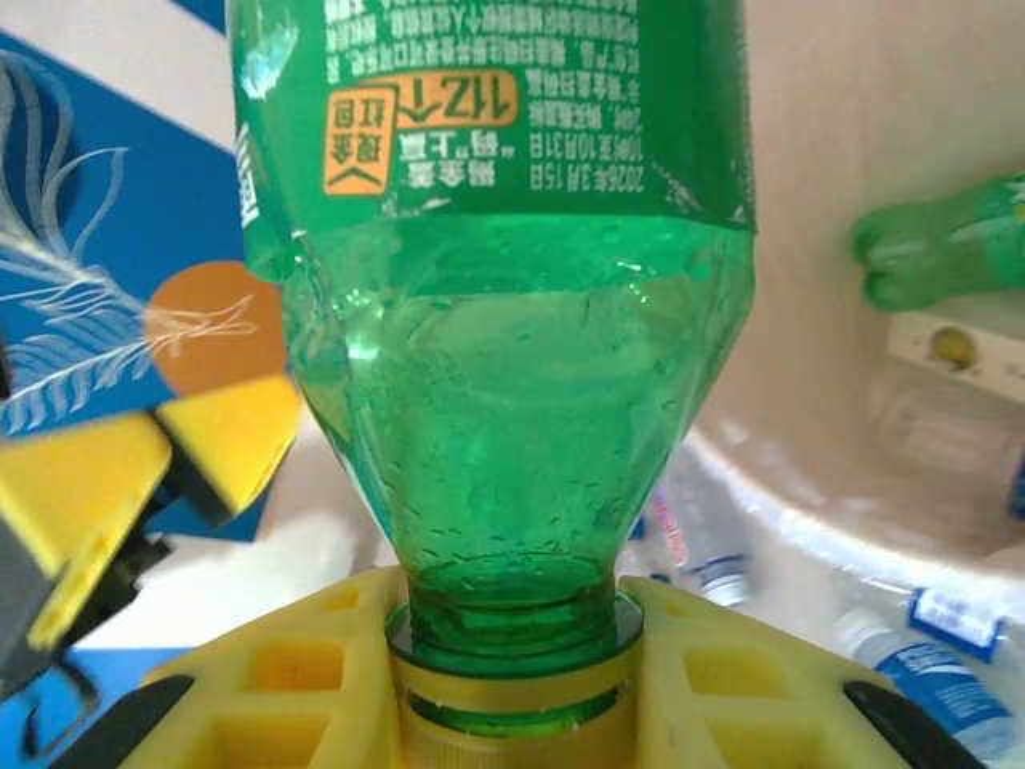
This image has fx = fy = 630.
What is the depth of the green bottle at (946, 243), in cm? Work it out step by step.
Actual size ~ 5.4 cm
Endpoints: (937, 200), (957, 295)
Size in the image = sqrt((957 - 937)**2 + (295 - 200)**2) = 97 px
Depth = focal length * actual size / size in the image = 630 * 5.4 / 97 = 35.1 cm
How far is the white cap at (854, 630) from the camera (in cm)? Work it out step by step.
Actual size ~ 2.7 cm
Endpoints: (840, 640), (878, 616)
Size in the image = sqrt((878 - 840)**2 + (640 - 616)**2) = 45 px
Depth = focal length * actual size / size in the image = 630 * 2.7 / 45 = 37.8 cm
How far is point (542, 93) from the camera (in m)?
0.066
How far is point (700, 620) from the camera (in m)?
0.078
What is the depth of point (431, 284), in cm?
6.9
